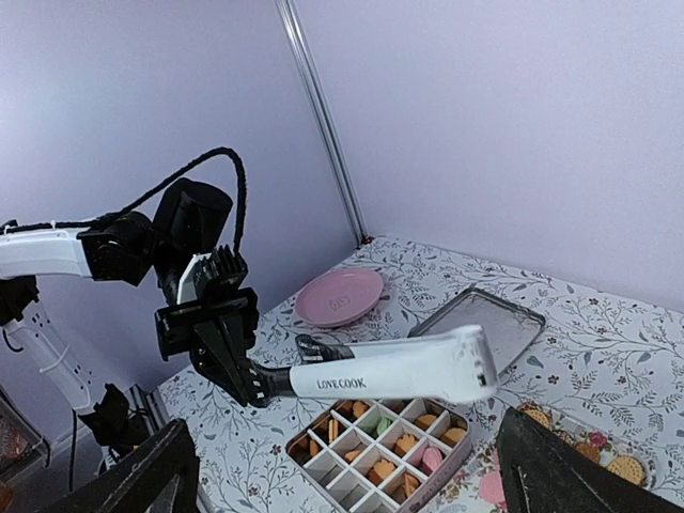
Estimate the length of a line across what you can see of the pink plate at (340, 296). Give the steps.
Actual size ≈ 19.6 cm
Opposite edges: (298, 315), (382, 279)
Size in pixels = √((382 - 298)² + (315 - 279)²) = 91 px
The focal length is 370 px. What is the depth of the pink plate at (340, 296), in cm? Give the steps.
Depth = focal length × actual size / size in pixels = 370 × 19.6 / 91 = 79.7 cm
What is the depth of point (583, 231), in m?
0.551
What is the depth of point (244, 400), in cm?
28.1
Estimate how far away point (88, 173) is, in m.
0.590
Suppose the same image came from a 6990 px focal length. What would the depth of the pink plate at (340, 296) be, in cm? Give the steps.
Depth = focal length × actual size / size in pixels = 6990 × 19.6 / 91 = 1505.5 cm
